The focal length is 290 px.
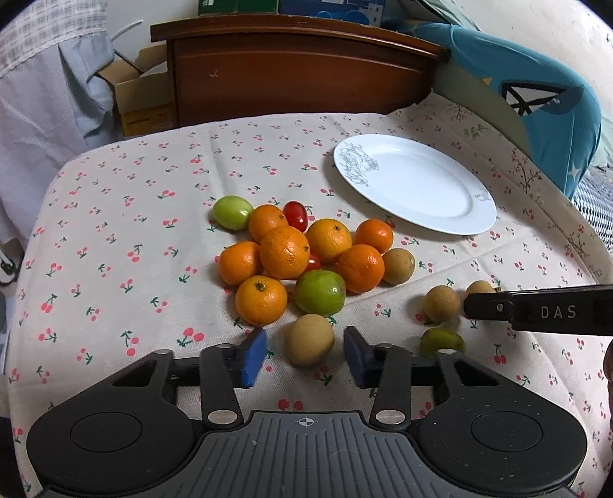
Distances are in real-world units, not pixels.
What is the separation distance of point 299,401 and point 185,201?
0.199 metres

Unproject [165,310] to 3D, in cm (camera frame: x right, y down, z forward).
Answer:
(-9.5, 3.1, 17.3)

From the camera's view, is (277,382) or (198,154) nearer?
(277,382)

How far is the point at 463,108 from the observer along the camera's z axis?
36.9cm

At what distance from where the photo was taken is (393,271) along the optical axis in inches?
7.77

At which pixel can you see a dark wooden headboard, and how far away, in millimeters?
(299,72), 380 millimeters

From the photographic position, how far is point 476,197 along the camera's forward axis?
0.302 metres

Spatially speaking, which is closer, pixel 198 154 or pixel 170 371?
pixel 170 371

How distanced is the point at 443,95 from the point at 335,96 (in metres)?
0.202

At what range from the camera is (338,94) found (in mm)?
424

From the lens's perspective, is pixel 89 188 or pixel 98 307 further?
pixel 89 188

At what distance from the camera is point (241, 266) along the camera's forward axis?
174 millimetres

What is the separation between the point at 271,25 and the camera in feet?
0.982

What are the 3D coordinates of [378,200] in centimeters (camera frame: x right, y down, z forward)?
(6.6, -6.0, 25.7)

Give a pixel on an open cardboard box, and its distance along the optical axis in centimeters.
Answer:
(140, 91), 41.9 centimeters

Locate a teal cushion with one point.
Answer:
[543,100]

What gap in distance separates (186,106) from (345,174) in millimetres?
300

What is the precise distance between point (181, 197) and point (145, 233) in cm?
5.3

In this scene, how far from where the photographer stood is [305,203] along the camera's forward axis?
0.262m

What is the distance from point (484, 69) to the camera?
30.5 cm
